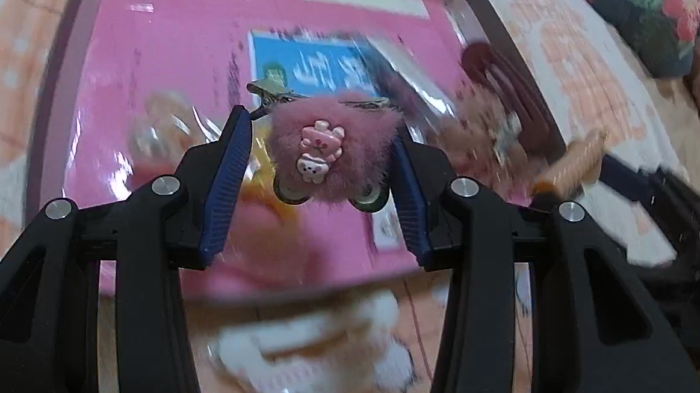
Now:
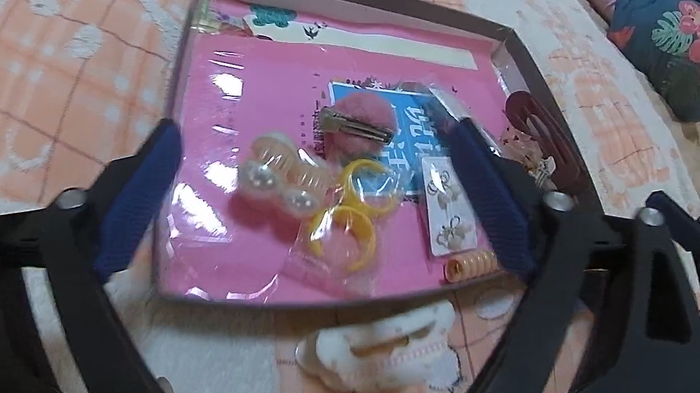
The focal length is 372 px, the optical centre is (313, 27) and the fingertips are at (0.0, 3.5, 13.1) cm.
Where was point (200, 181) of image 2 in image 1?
[95, 150]
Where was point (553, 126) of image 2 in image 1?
[517, 79]
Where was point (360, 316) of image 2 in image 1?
[285, 312]
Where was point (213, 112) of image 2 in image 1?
[114, 71]
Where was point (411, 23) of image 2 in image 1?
out of view
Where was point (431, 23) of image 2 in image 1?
out of view
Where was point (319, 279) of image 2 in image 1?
[230, 268]
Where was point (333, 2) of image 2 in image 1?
out of view
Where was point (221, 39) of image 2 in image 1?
out of view
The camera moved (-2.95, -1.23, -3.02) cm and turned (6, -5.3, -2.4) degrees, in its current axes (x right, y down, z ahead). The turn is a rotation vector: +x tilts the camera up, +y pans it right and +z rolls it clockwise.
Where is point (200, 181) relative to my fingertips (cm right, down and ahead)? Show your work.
In image 1: (95, 150)
Lens distortion: too large to triangulate
Depth by eye ~ 17.2 cm
Right of the camera ~ -5.8 cm
Down from the camera ~ 7.9 cm
From the fingertips = (right, down, depth) - fingertips = (-5.8, 7.9, 17.2) - (0.0, 3.5, 13.1) = (-5.8, 4.4, 4.1) cm
Between the fingers? no
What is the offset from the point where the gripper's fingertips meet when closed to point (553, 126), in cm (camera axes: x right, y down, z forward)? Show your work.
In image 1: (517, 79)
Lens distortion: too large to triangulate
Depth by eye ~ 26.0 cm
Right of the camera ~ 20.4 cm
Down from the camera ~ 8.4 cm
From the fingertips = (right, down, depth) - fingertips = (20.4, 8.4, 26.0) - (0.0, 3.5, 13.1) = (20.4, 4.9, 12.9) cm
Between the fingers? no
